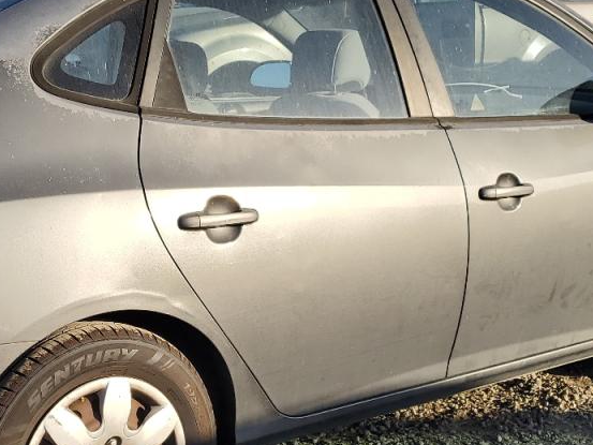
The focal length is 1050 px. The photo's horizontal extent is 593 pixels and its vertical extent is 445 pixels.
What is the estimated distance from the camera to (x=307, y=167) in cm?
290

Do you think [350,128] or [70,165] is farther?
[350,128]

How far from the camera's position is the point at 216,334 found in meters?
2.70

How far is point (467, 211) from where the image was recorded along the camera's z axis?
3241mm

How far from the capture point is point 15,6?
2.64 m

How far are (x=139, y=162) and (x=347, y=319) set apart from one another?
790mm

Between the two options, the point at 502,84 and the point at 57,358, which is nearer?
the point at 57,358

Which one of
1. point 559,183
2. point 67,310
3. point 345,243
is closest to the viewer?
point 67,310

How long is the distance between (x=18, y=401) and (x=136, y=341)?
34 centimetres

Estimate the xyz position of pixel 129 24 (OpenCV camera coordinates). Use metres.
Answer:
(-0.44, -0.51, 2.74)

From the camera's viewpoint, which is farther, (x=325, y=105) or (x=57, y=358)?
(x=325, y=105)

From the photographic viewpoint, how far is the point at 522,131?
11.5ft

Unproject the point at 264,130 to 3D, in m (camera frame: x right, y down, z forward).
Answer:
(-0.09, -0.25, 2.88)

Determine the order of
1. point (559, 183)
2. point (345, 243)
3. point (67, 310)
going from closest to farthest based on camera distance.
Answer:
point (67, 310)
point (345, 243)
point (559, 183)

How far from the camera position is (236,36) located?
9.79 ft

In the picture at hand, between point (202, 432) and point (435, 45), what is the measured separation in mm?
1446

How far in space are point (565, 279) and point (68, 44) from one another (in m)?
1.85

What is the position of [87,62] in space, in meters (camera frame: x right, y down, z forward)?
(-0.53, -0.40, 2.64)

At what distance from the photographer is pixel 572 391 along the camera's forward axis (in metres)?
4.34

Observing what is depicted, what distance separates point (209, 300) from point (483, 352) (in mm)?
1135

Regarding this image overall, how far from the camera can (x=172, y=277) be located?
2.59 meters

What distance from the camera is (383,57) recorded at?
3255 mm

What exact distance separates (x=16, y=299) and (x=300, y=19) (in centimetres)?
129
